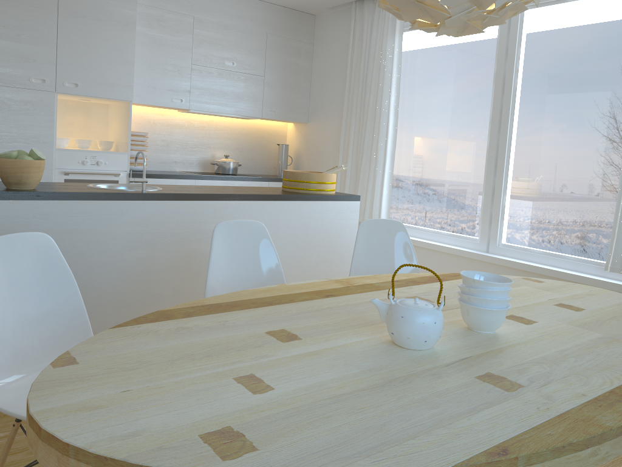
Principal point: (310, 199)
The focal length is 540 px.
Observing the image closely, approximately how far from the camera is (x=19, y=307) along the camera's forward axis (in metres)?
1.64

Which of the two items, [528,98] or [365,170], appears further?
[365,170]

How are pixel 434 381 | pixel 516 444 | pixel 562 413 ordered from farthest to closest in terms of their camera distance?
1. pixel 434 381
2. pixel 562 413
3. pixel 516 444

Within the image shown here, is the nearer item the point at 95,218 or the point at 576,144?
the point at 95,218

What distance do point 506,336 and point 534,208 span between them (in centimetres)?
262

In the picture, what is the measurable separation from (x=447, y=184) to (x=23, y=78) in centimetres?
340

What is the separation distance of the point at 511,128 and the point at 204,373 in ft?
11.5

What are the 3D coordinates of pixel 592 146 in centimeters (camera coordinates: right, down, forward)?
(188, -36, 358)

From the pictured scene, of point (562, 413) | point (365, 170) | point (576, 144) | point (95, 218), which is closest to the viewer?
point (562, 413)

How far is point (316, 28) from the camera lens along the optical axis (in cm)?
577

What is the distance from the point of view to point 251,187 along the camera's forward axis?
148 inches

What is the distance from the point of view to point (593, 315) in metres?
1.83

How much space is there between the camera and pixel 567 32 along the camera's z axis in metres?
3.72

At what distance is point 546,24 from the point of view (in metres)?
3.84

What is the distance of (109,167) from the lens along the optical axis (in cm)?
445

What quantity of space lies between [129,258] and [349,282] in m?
1.29

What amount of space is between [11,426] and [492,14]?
239cm

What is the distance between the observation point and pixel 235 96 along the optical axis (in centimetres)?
529

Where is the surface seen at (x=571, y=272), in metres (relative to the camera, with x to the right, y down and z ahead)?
(1.73, 0.49, 3.58)

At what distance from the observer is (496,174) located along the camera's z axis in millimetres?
4113

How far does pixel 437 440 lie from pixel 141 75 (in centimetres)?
441

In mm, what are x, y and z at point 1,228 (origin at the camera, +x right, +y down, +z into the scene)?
(-1381, 128, 2399)

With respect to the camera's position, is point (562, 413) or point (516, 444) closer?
point (516, 444)
